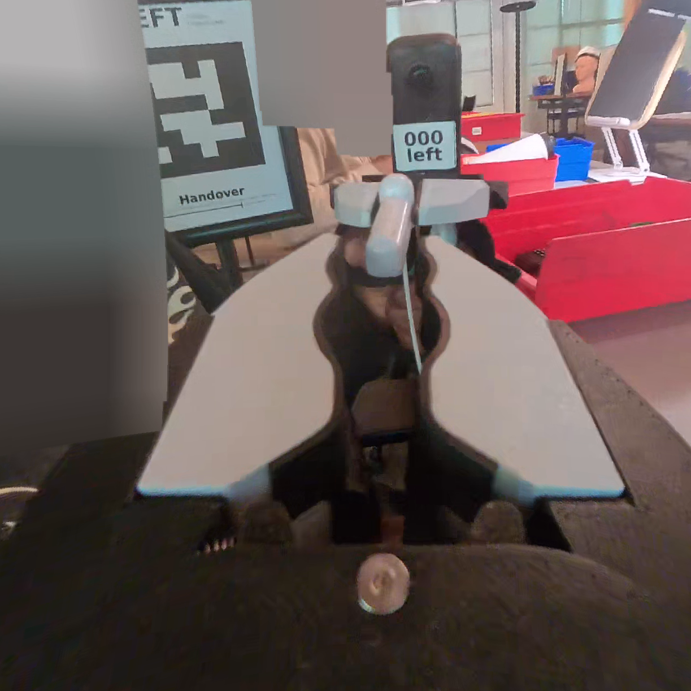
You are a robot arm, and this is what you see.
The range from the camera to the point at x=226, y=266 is 66.2 centimeters.
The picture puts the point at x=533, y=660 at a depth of 4.9 centimeters.
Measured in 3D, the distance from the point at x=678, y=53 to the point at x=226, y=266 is 113.4 centimeters.
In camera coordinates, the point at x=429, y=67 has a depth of 23.8 centimeters.
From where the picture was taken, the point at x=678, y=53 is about 90.4 centimeters away.
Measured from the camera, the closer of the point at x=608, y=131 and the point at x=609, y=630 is the point at x=609, y=630.
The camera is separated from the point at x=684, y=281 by 46.2 centimeters.
